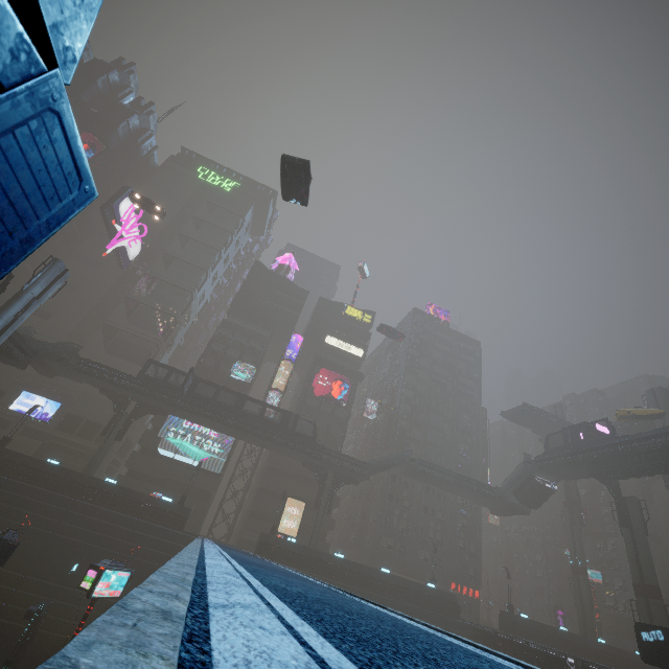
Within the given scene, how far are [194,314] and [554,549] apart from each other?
8961 centimetres

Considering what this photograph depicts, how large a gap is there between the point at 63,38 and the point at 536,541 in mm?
101908

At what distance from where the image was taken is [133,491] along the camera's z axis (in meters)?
33.9

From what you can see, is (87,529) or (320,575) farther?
(320,575)

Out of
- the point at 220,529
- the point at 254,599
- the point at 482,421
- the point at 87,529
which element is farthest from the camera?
the point at 220,529

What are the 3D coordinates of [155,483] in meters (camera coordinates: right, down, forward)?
(-23.50, 19.52, 43.84)

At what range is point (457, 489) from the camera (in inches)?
1855

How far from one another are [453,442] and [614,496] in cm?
2533

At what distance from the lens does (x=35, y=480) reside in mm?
31516

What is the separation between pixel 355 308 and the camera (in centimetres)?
6769

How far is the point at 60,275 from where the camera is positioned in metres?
27.9

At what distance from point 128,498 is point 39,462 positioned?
9023mm

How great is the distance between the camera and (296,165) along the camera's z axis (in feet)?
69.0

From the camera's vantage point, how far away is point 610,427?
116 ft

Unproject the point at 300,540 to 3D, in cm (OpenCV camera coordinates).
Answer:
(-454, 2762, 4475)

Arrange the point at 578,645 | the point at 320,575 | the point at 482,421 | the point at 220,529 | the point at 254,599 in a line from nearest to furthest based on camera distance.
1. the point at 254,599
2. the point at 320,575
3. the point at 578,645
4. the point at 482,421
5. the point at 220,529

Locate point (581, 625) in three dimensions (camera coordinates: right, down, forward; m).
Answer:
(33.33, 39.25, 45.09)

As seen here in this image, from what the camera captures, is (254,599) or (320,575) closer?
(254,599)

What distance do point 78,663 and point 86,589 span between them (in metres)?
27.2

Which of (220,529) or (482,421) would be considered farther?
(220,529)

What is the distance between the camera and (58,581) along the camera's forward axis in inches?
1119

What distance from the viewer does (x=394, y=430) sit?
56500mm

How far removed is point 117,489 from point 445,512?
4641cm
